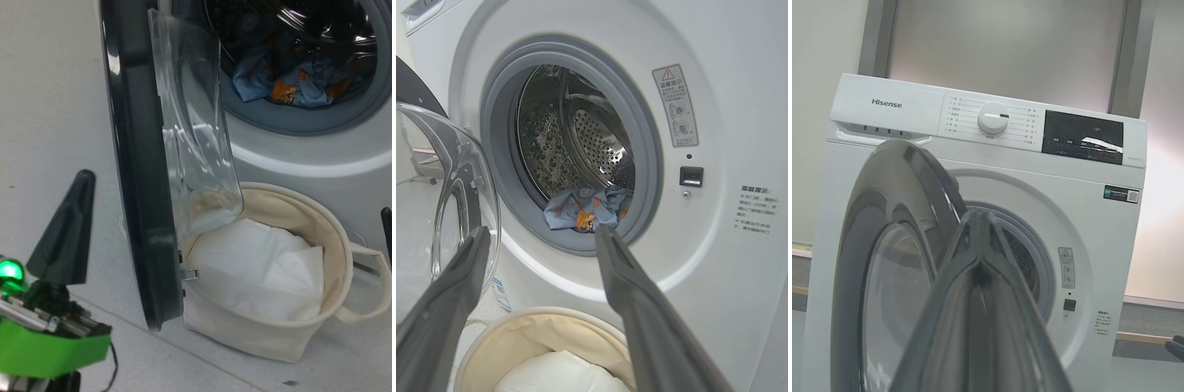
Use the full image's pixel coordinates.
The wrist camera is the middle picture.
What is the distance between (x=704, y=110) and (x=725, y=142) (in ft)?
0.115

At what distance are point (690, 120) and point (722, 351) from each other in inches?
11.14

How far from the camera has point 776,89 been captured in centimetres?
22.8

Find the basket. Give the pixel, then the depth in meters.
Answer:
[522,321], 0.480 meters

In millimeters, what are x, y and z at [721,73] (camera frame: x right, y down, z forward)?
(106, -101, 240)

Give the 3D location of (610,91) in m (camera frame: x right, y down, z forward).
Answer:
(0.020, -0.116, 0.306)

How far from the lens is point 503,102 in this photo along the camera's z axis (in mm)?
431

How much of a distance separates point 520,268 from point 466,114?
0.334 m

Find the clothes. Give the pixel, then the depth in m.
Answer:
[585,209], 0.511 m

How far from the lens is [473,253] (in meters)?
0.083

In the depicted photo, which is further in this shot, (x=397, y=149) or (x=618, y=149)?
(x=618, y=149)

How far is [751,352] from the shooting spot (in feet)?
1.105

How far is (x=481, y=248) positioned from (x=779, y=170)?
0.254 metres

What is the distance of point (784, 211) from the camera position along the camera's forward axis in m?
0.261

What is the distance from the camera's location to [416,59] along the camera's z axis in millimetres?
438

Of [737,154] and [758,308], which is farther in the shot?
[758,308]

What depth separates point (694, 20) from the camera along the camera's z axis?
233 millimetres

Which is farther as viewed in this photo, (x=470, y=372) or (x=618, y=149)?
(x=618, y=149)

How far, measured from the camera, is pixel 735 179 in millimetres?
270
